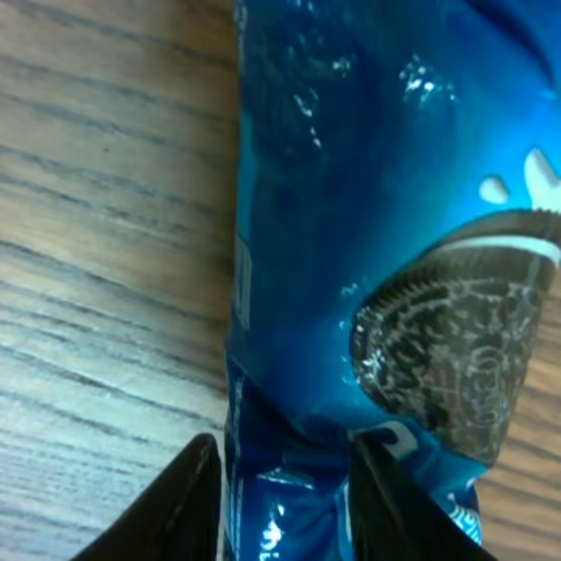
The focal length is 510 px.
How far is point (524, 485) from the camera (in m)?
0.126
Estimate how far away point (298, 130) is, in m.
0.076
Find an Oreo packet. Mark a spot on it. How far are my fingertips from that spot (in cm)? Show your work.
Where the fingertips would meet: at (281, 464), depth ≈ 9.5 cm
Oreo packet: at (423, 102), depth ≈ 7.1 cm
Ahead = object depth - fingertip depth = 7.1 - 9.5 = -2.4 cm
Right of the fingertips ≈ 2.0 cm
Down from the fingertips ≈ -6.0 cm
Total distance = √(ahead² + right² + down²) = √((-2.4)² + 2.0² + (-6.0)²) = 6.8 cm
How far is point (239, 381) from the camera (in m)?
0.091
